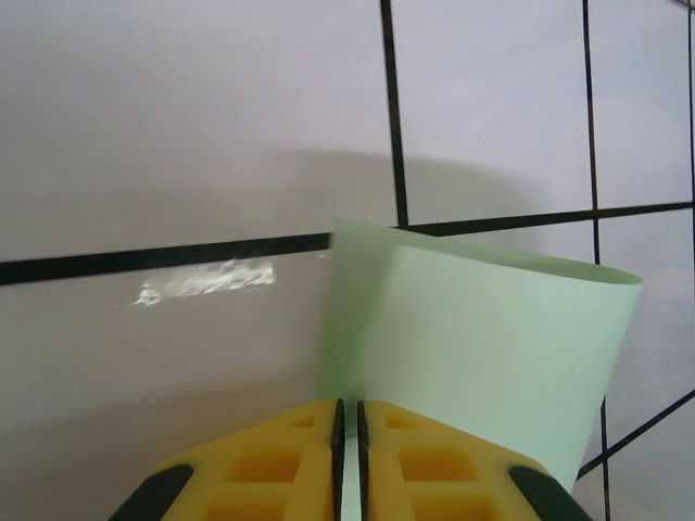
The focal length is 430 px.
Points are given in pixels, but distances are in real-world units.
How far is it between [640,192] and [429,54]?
0.13 meters

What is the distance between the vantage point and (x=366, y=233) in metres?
0.10

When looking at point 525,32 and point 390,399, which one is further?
point 525,32

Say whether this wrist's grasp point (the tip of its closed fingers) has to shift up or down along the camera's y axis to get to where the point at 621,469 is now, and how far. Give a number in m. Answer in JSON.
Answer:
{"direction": "down", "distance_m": 0.056}

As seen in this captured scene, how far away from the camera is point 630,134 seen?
18.5 cm

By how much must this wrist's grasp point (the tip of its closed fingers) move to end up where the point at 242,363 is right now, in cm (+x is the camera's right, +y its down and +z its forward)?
(-2.4, -1.3, -0.1)

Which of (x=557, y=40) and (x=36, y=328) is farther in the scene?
(x=557, y=40)

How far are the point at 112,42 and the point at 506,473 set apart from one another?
3.88 inches

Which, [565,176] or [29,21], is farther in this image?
[565,176]

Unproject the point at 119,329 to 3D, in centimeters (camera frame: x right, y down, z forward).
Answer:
(-4.2, 1.2, 7.9)

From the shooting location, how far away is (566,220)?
159 millimetres

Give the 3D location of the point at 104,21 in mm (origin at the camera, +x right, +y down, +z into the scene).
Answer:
(-44, -44, 77)

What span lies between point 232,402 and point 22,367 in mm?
38

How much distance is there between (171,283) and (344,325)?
0.130 ft

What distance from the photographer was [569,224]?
0.16 m

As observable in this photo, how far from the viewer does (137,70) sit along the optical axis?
8.0 cm

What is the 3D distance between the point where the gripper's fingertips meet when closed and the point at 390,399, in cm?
1.7

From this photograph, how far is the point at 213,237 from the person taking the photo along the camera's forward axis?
3.49 inches

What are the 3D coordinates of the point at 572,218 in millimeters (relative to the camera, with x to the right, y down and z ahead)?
(86, -17, 161)

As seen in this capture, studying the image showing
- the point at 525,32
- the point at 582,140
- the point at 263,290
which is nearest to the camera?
the point at 263,290

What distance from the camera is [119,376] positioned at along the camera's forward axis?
8.0cm

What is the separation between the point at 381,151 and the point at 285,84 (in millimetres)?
30

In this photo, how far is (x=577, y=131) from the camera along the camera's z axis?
162 mm

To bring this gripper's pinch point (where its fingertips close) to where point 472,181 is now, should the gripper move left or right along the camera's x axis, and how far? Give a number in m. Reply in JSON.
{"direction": "right", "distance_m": 0.037}

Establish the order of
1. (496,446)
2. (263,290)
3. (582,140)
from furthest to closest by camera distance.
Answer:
(582,140), (263,290), (496,446)

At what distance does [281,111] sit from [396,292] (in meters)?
0.05

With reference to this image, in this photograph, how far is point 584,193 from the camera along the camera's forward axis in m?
0.17
